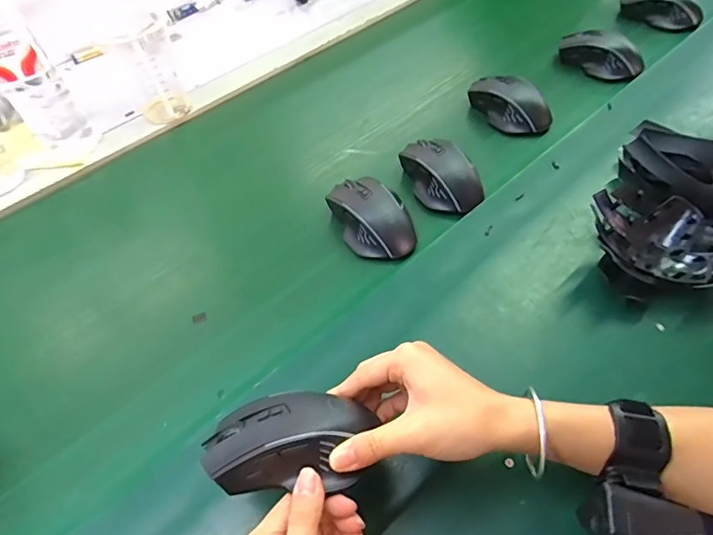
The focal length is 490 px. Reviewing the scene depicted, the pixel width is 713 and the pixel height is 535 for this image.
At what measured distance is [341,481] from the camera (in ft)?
1.008

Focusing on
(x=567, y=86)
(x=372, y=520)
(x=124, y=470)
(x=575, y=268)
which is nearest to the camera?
(x=372, y=520)

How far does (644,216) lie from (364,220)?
11.18 inches

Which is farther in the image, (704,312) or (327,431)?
(704,312)

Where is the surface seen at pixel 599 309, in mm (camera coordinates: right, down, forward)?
(221, 38, 436)

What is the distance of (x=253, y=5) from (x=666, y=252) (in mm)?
798

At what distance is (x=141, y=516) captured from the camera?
36.9 centimetres

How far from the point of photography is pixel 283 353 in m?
0.460

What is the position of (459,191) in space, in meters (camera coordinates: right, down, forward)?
(0.111, -0.082, 0.524)

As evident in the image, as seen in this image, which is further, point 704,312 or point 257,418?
point 704,312

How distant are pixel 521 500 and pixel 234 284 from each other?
2.296 ft

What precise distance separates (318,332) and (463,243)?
0.560ft

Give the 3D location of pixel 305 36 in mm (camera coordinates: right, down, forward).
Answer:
(-84, -382, 812)

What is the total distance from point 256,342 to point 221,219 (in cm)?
44.9

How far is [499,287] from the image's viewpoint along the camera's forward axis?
17.99 inches

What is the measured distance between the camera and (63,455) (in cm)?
42.7

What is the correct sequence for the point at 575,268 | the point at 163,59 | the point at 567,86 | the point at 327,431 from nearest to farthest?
the point at 327,431, the point at 575,268, the point at 567,86, the point at 163,59

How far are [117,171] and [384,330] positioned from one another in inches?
22.50

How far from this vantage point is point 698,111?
59.6cm

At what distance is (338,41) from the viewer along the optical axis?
775 millimetres

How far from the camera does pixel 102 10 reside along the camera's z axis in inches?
31.31

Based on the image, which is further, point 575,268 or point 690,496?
point 575,268

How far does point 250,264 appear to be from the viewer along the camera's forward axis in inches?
37.41
